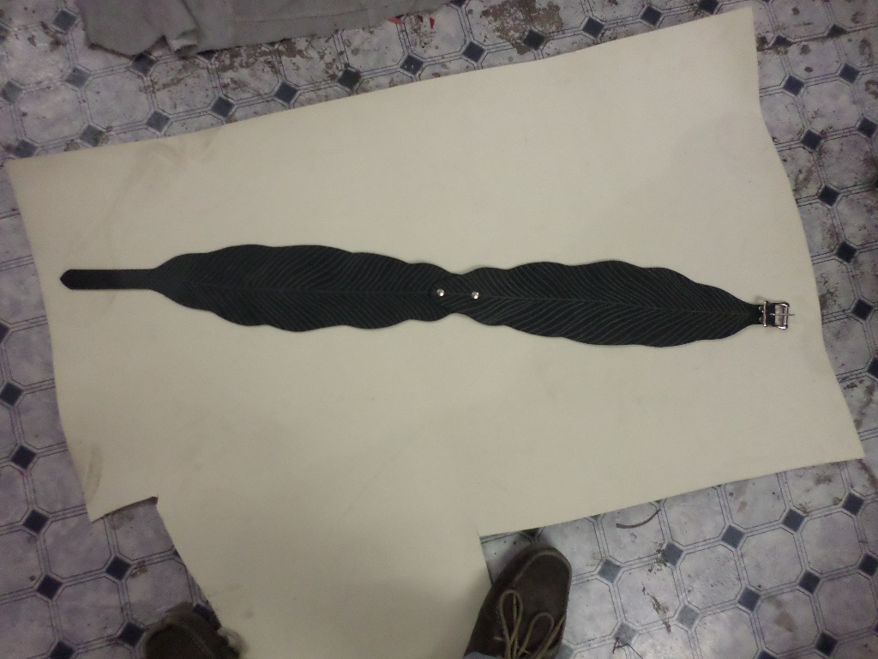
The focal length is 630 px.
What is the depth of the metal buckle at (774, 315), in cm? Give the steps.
Edges: (760, 315), (789, 315)
Physical size ~ 4.6 cm
Size in the image = 789 - 760 = 29 px
Depth = focal length * physical size / size in the image = 630 * 4.6 / 29 = 99.9 cm
